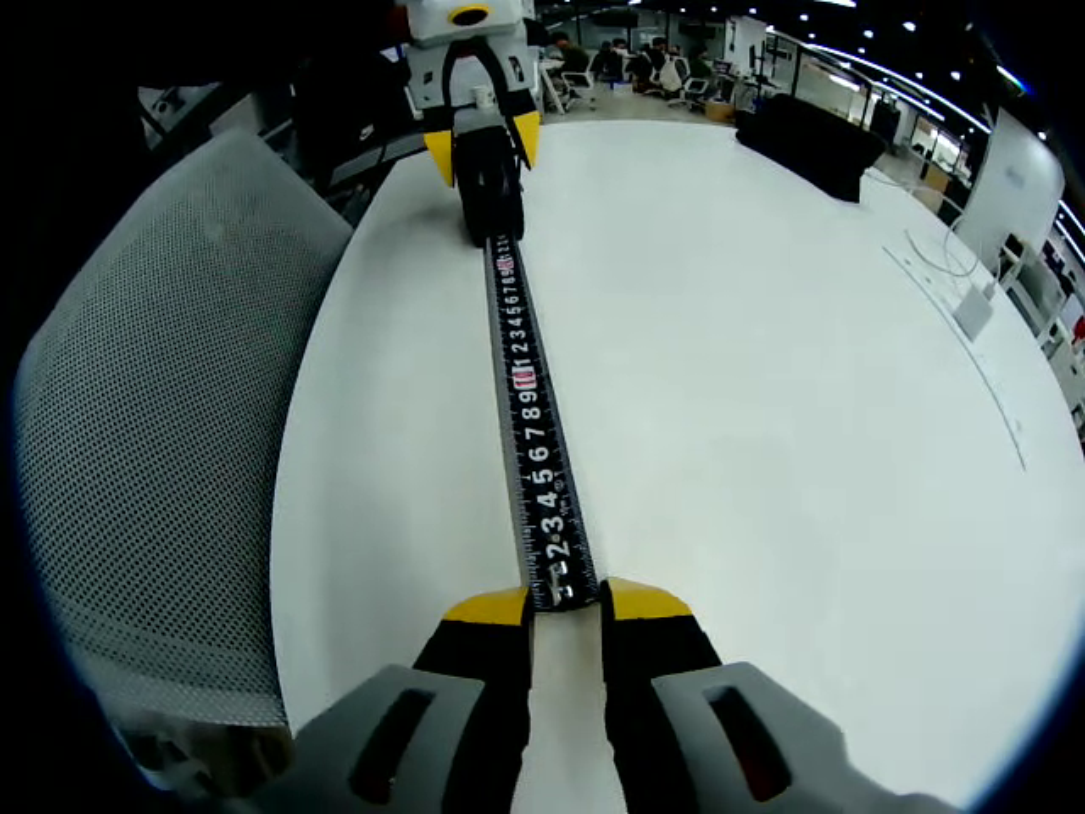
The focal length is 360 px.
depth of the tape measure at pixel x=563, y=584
11.9 centimetres.

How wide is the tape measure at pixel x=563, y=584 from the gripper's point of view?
2.5 centimetres.

